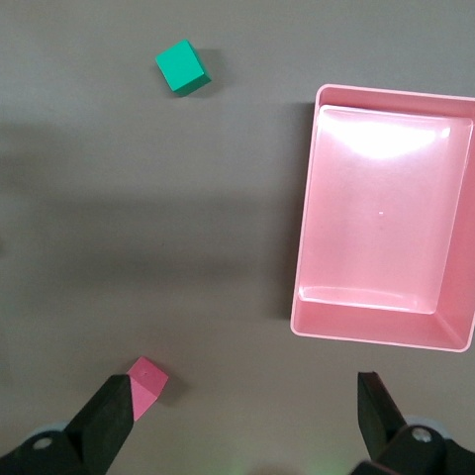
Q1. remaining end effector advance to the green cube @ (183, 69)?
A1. Roughly 0.364 m ahead of the tips.

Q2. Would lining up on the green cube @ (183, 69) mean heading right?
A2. No.

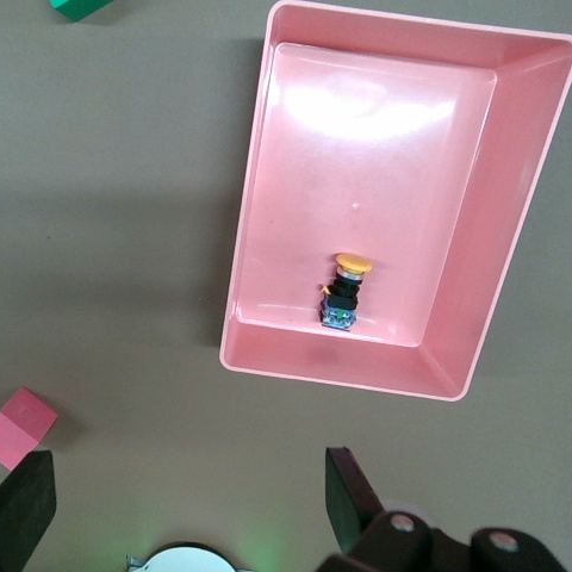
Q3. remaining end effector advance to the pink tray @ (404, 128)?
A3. Roughly 0.321 m ahead of the tips.

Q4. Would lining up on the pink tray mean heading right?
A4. Yes.

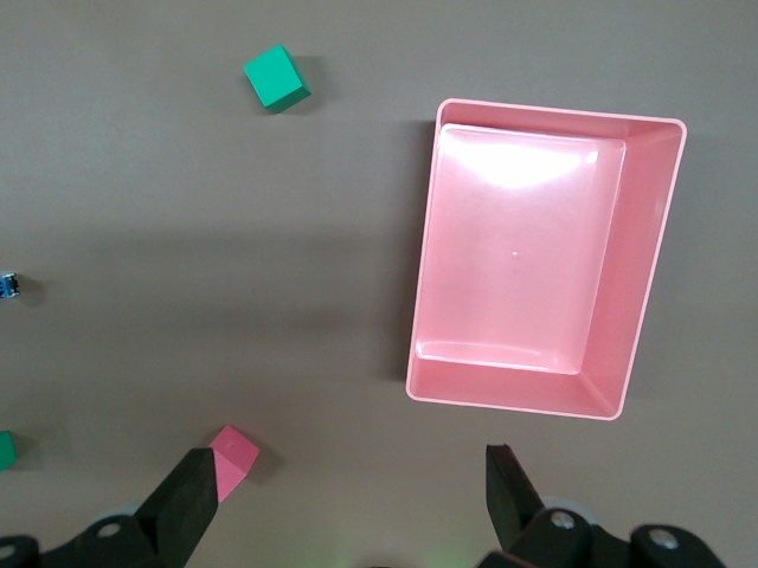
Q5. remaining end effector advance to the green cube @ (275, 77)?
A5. Roughly 0.361 m ahead of the tips.

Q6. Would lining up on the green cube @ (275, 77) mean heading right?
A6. No.

